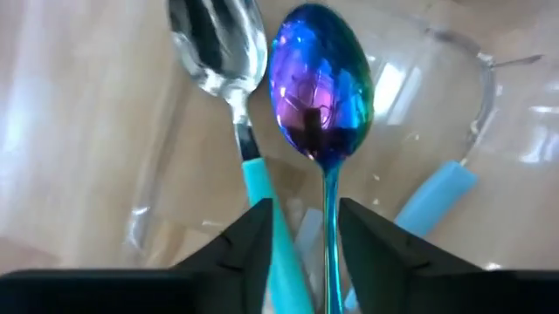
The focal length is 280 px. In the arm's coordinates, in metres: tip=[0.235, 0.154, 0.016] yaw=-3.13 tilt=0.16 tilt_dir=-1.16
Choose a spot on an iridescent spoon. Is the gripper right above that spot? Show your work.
Iridescent spoon: at (319, 97)
Where the gripper would land: (306, 185)
Error right in the image ≈ 0.004 m
Error up in the image ≈ 0.042 m
Image right, in the arm's axes = (cos(yaw), sin(yaw)) = (cos(-3.13), sin(-3.13)) = (-1.000, -0.012)
Image up, in the arm's axes = (-sin(yaw), cos(yaw)) = (0.012, -1.000)
Move = error right × image right + error up × image up = 0.004 × (-1.000, -0.012) + 0.042 × (0.012, -1.000) = (-0.003, -0.042) m
Target = tip + move = (0.235, 0.154) + (-0.003, -0.042) = (0.232, 0.112) m
Length of the move = √((-0.003)² + (-0.042)²) = 0.042 m
Lined up (within 0.02 m)? 0.042 ≥ 0.02, so no
